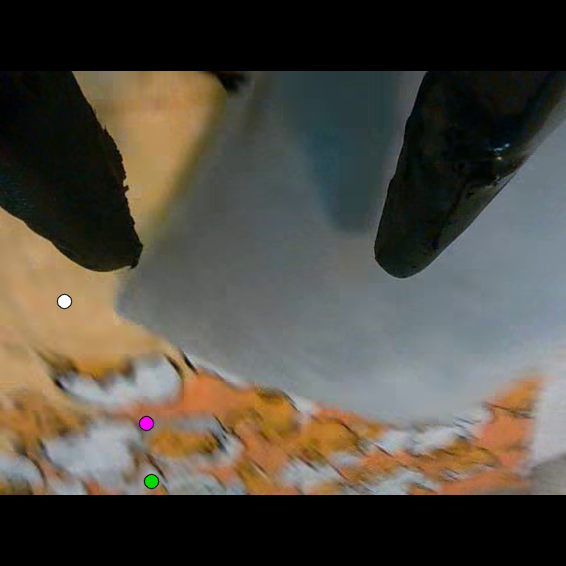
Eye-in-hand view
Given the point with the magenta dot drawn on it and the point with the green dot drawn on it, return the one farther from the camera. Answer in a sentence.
The point with the green dot drawn on it is more distant.
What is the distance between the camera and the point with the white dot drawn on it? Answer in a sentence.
Its depth is about 273 mm.
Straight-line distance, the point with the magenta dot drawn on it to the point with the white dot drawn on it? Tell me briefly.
Straight line: 262 mm.
